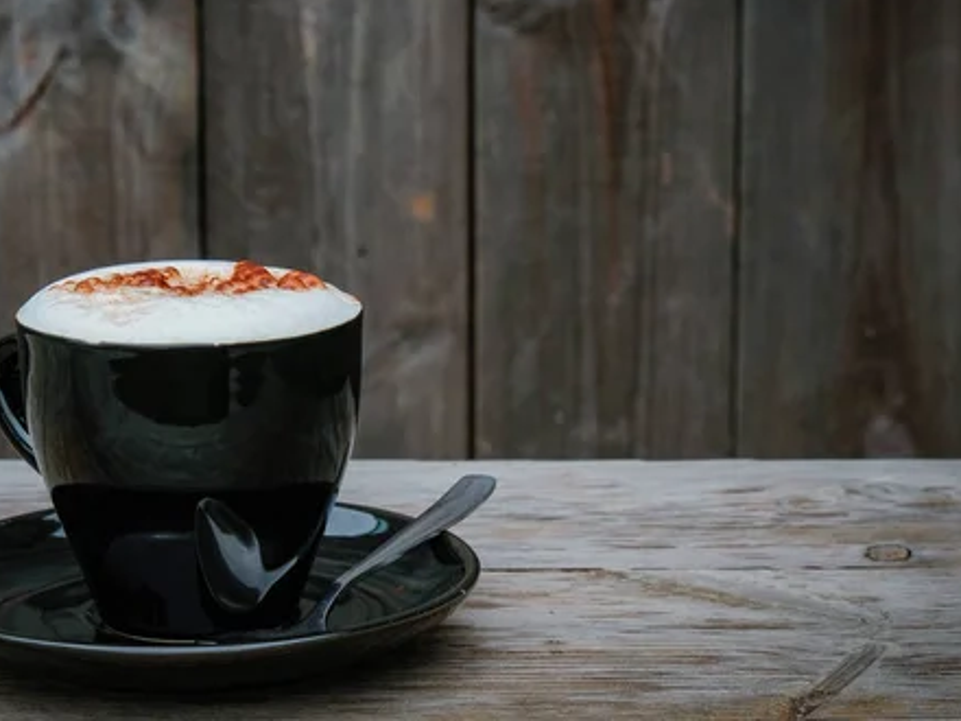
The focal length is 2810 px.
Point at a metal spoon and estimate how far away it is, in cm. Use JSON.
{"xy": [378, 558], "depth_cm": 74.6}
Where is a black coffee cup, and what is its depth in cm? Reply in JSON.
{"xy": [186, 459], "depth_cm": 69.9}
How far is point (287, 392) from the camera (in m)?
0.71
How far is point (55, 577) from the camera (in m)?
0.76
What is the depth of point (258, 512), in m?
0.71
